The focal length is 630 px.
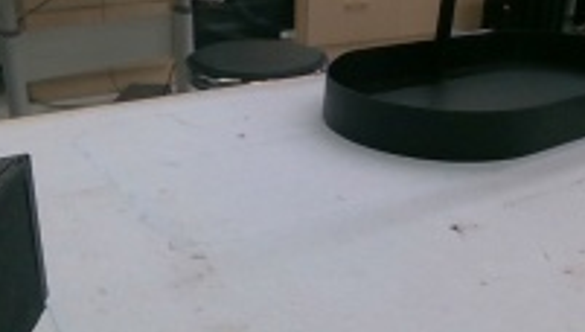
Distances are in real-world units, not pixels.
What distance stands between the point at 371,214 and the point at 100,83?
240.9 centimetres

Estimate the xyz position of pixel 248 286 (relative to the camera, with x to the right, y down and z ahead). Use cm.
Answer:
(-1.7, 4.6, 24.1)

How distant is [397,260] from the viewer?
26.1 centimetres

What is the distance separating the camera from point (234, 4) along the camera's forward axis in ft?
9.070

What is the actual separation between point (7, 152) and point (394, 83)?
0.922 feet

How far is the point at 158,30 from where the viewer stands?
2.126m

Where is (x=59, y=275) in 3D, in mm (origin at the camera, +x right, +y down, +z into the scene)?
(-91, 42, 246)

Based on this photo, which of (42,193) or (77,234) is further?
(42,193)

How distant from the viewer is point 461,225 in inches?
11.36

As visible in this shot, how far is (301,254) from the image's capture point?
26.3 centimetres

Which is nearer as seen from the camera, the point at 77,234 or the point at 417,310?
the point at 417,310

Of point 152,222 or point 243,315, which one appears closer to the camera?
point 243,315

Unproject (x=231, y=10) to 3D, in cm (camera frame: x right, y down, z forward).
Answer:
(-27.1, -68.8, 276.6)

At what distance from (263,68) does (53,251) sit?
1075mm

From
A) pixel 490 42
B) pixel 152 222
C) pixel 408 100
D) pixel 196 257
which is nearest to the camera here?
pixel 196 257

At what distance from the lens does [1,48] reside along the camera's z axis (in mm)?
1737

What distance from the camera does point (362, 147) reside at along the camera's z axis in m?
0.378

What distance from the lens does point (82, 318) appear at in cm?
22.0

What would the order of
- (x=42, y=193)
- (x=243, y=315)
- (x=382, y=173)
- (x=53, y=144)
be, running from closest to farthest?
(x=243, y=315) → (x=42, y=193) → (x=382, y=173) → (x=53, y=144)

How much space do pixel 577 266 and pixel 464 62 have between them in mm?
305

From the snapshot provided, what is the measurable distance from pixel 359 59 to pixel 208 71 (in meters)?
0.895

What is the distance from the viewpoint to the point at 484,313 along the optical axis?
229 mm

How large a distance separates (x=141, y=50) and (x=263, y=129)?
1814mm
